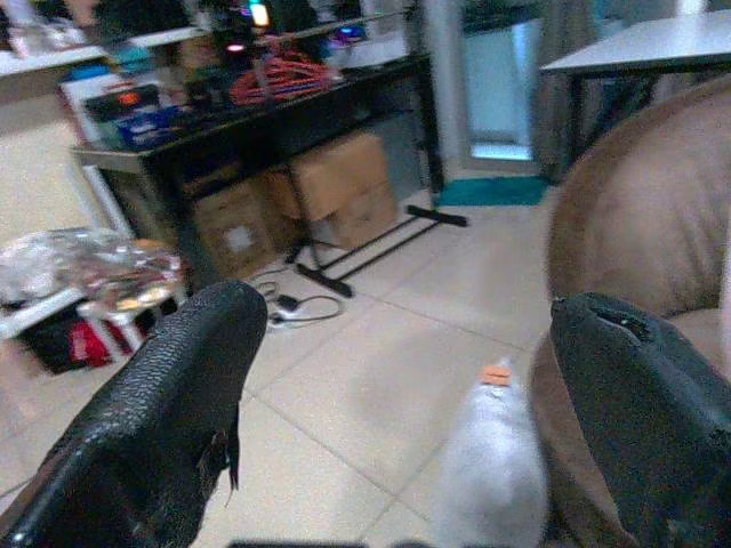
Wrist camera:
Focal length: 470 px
[INFO] farthest of point (111, 263) and point (370, 467): point (111, 263)
[INFO] farthest of point (664, 168) and point (697, 67): point (697, 67)
[INFO] farthest of point (364, 475) and point (150, 281): point (150, 281)
